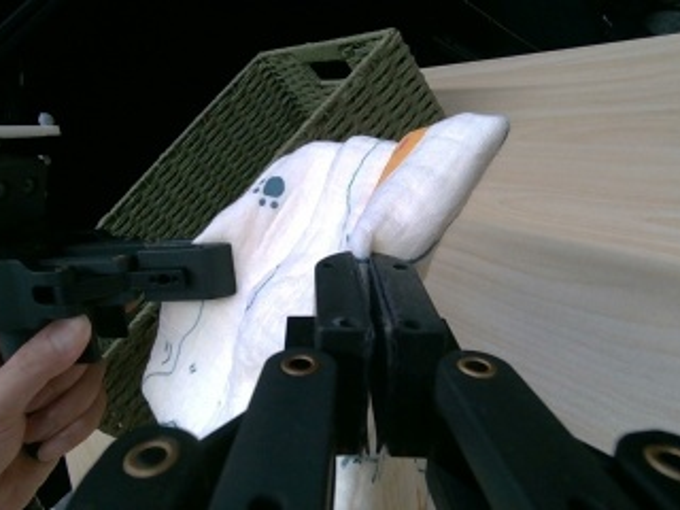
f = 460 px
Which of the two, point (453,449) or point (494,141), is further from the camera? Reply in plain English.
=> Between point (453,449) and point (494,141), the one lying at greater depth is point (494,141).
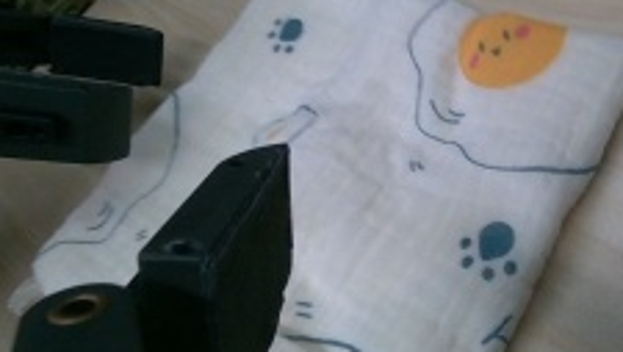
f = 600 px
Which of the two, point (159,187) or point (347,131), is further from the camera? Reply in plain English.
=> Between point (159,187) and point (347,131), the one lying at greater depth is point (159,187).
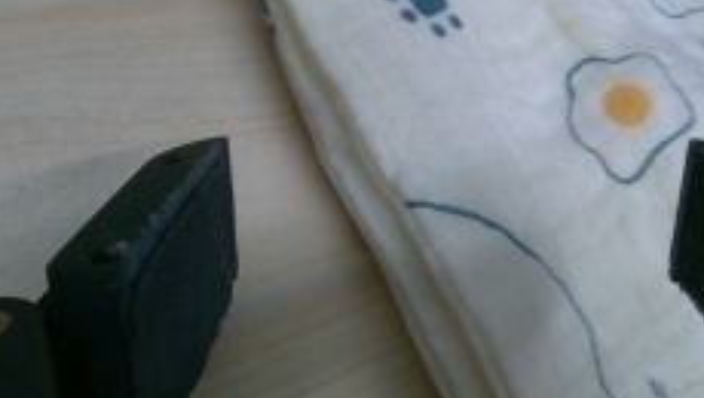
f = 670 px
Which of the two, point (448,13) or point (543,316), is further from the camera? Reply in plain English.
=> Between point (448,13) and point (543,316), the one lying at greater depth is point (448,13).
